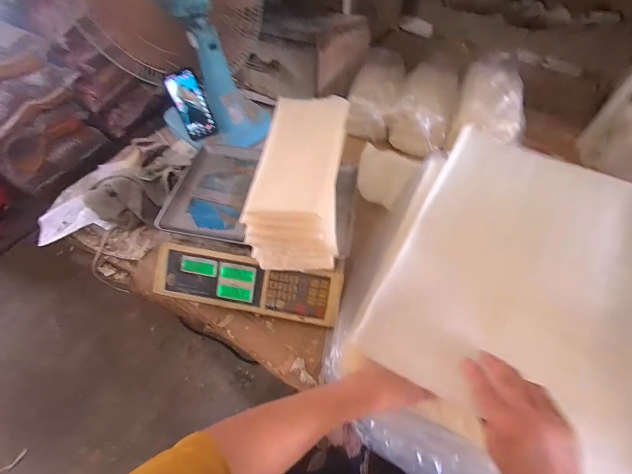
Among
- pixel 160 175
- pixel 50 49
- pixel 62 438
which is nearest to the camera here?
pixel 160 175

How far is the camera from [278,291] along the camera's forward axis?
1.740 ft

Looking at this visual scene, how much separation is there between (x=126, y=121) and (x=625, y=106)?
1.909m

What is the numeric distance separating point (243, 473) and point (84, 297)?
1.064 m

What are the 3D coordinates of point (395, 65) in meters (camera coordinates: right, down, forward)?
(0.238, -0.512, 0.905)

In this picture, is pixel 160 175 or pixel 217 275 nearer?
pixel 217 275

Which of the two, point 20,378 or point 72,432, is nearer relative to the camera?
point 72,432

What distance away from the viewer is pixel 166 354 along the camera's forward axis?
989mm

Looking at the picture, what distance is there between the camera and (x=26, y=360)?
1.004 metres

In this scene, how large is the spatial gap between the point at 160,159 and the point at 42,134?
93.2cm

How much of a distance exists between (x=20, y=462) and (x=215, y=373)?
531mm

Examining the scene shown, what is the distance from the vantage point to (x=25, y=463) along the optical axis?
0.818m

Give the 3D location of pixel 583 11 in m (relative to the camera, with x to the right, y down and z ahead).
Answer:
(0.802, -0.675, 0.906)

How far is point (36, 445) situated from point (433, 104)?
140.1 centimetres

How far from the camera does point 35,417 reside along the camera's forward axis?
0.899m

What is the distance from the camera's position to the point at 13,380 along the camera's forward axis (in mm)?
977

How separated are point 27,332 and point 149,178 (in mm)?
907

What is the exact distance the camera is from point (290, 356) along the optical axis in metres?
0.517

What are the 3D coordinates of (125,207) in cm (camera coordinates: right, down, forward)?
(-41.5, -6.4, 65.9)

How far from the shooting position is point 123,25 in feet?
2.390

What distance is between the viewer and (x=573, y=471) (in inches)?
10.59

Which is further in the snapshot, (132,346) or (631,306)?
(132,346)

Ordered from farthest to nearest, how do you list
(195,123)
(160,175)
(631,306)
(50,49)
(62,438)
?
1. (50,49)
2. (62,438)
3. (195,123)
4. (160,175)
5. (631,306)
